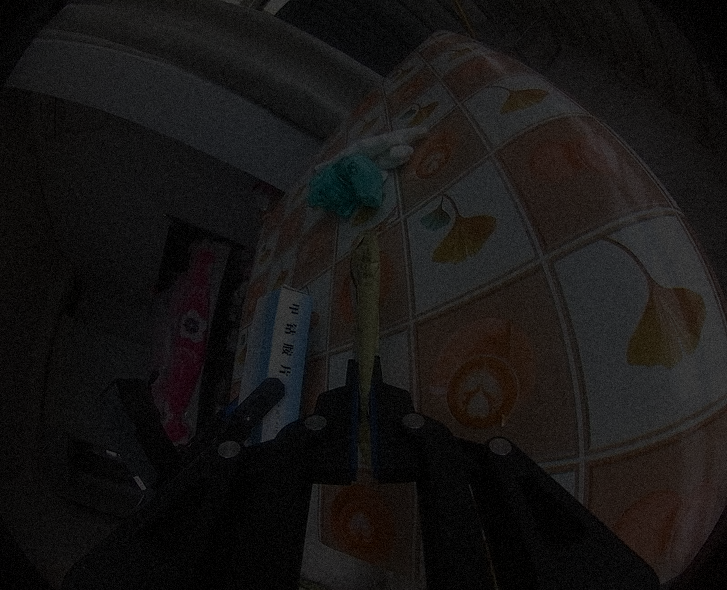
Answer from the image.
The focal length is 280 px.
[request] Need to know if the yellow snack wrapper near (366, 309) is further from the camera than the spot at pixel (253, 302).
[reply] no
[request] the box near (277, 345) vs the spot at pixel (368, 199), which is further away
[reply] spot at pixel (368, 199)
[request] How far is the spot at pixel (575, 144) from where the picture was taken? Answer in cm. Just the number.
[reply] 11.6
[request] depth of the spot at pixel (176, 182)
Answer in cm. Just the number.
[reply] 163.6
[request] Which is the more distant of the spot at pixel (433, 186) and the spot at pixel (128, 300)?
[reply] spot at pixel (128, 300)
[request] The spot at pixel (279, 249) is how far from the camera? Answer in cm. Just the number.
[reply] 47.4
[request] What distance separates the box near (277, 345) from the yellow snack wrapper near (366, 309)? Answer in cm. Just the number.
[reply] 12.7
